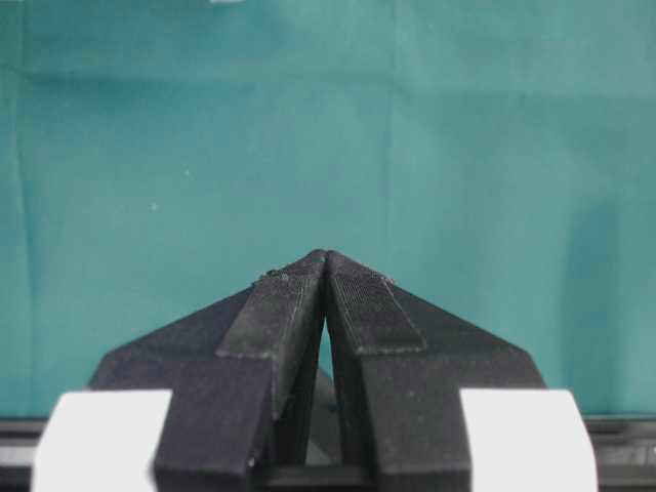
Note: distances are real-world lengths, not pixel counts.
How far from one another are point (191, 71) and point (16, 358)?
0.710ft

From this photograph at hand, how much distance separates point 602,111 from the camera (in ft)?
1.428

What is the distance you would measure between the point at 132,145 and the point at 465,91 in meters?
0.218

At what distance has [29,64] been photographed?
0.403m

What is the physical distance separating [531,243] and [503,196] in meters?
0.038

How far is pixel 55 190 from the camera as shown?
41.2cm

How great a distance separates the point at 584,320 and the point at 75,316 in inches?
13.48

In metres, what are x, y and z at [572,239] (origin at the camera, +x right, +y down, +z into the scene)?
(0.174, -0.002, 0.443)

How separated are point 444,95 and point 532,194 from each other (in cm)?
8.9

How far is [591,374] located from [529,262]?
0.093 m

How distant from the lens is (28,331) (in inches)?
16.52

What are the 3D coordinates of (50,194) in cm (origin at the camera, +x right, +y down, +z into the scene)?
(-16.8, -3.0, 41.2)

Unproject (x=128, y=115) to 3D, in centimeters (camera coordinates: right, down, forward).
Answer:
(-11.8, -8.0, 41.1)

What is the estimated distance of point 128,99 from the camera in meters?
0.410

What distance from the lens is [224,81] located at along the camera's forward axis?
41.3 cm

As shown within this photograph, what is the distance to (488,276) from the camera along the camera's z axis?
441 mm

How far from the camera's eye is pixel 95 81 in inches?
16.03

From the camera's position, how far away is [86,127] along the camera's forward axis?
1.344 feet
